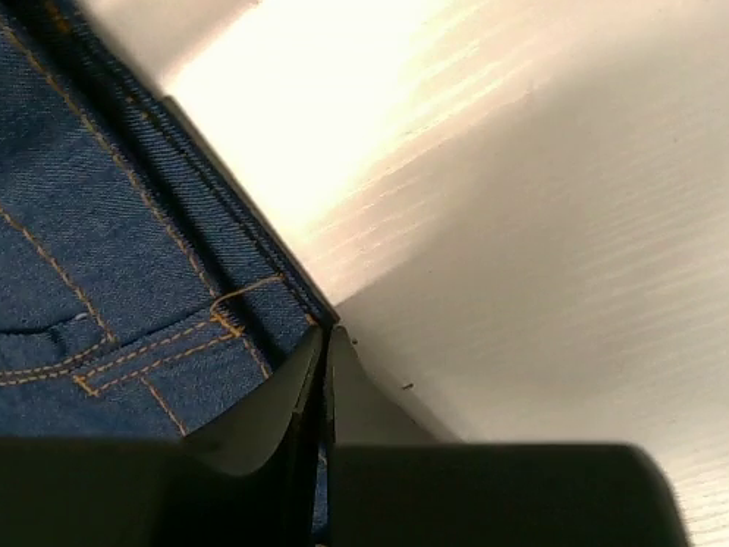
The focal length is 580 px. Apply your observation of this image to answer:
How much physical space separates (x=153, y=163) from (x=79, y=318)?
55 millimetres

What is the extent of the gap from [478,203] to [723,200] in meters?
0.05

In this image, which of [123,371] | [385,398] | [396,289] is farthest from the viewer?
[123,371]

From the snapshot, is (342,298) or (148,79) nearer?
(148,79)

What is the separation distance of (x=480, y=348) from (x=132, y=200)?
9.3 centimetres

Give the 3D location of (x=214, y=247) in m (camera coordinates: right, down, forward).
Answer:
(-0.037, -0.007, 0.142)

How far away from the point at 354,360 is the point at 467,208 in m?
0.04

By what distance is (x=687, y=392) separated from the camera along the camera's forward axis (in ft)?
0.47

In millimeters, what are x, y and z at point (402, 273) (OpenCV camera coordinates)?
(9, 0, 138)

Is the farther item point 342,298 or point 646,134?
point 342,298

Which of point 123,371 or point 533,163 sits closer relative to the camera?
point 533,163

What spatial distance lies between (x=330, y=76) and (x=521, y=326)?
0.07 meters

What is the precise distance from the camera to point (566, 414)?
0.15m

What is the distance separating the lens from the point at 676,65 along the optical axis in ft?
0.34

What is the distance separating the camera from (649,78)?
107 millimetres

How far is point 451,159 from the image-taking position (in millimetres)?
121

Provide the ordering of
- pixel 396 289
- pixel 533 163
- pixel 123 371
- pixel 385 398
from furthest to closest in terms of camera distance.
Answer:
pixel 123 371
pixel 396 289
pixel 533 163
pixel 385 398

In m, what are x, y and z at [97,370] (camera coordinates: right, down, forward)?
(-0.079, 0.029, 0.167)

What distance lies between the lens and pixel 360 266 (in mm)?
139

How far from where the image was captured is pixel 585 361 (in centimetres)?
14.2

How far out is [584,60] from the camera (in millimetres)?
107

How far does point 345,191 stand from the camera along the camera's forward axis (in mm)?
130

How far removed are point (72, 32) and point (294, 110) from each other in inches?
1.97
